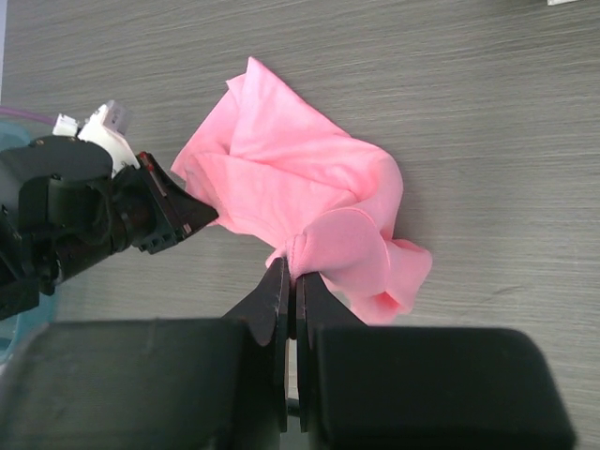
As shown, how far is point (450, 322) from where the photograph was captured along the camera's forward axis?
1.252 ft

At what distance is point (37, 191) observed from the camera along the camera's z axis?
247mm

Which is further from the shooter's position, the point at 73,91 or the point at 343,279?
the point at 73,91

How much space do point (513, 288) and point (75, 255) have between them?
1.321ft

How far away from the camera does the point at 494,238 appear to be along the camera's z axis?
371 mm

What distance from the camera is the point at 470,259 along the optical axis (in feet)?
1.241

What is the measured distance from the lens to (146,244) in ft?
1.300

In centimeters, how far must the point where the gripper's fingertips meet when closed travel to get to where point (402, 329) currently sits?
11.6

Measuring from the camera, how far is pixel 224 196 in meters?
0.444

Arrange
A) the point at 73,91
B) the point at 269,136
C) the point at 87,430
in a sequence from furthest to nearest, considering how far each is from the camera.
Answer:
the point at 73,91 > the point at 269,136 > the point at 87,430

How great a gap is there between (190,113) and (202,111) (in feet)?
0.067

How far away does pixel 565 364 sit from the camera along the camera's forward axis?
34.5cm

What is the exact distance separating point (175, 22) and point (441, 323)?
0.537 meters

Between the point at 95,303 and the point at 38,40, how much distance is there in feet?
1.530

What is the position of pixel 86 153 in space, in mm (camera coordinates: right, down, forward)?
(-165, -55, 279)

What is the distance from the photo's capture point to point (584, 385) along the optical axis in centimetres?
33.9

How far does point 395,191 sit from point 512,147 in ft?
0.411

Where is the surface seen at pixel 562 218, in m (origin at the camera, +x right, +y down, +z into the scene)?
(0.252, -0.005, 0.352)

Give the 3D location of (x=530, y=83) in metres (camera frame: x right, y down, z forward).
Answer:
(0.232, -0.142, 0.368)

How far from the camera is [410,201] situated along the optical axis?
40.2cm

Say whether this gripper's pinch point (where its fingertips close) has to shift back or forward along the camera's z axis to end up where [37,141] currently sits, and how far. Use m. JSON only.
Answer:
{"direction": "forward", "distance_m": 0.112}

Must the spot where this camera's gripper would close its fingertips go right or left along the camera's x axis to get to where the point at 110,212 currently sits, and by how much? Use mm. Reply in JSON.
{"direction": "left", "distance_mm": 155}

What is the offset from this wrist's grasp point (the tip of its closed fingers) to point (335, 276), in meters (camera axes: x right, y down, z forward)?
(0.017, 0.003, 0.002)

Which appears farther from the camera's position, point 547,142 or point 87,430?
point 547,142

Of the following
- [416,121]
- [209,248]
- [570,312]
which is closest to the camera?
[570,312]

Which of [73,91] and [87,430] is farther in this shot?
[73,91]

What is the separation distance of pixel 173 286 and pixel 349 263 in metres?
0.402
